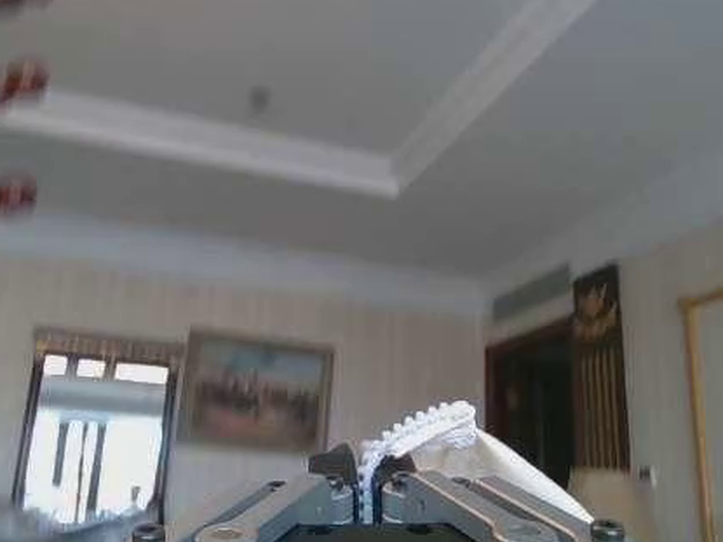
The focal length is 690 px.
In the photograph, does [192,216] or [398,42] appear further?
[192,216]

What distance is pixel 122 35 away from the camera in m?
2.325

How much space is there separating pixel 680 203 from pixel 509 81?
1055 mm

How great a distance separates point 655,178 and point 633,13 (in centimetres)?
111.7

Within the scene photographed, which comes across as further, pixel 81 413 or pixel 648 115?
pixel 81 413

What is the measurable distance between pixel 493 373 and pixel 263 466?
4.780 ft

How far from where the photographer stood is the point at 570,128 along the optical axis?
260.6 cm

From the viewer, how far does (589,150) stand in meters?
2.757

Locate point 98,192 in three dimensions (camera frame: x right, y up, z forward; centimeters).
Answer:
(-125.4, 37.3, 322.0)

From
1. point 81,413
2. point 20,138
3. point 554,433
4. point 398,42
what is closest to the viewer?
point 398,42

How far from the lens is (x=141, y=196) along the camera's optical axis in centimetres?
325.2

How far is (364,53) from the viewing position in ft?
7.868

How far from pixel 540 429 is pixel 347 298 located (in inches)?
53.77

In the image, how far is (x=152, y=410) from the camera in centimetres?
341.3

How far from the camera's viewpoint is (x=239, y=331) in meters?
3.734

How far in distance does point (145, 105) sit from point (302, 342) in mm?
1625

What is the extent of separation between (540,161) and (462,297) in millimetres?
1574

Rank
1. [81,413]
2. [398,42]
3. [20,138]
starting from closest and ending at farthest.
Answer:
[398,42] < [20,138] < [81,413]

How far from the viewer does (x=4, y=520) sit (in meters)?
2.691

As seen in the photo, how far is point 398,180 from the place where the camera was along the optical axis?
312.9cm

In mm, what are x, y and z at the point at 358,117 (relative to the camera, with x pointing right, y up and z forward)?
(-17, 610, 2788)

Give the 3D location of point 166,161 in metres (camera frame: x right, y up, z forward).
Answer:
(-0.836, 0.468, 2.919)

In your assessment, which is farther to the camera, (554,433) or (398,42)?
(554,433)
